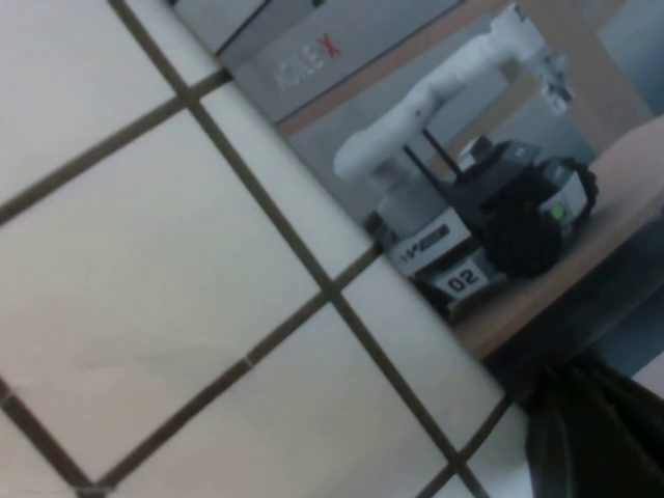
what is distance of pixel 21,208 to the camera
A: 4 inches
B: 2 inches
A

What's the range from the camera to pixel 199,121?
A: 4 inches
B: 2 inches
A

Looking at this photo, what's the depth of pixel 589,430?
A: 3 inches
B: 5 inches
A

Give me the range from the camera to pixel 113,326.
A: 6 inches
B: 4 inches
B

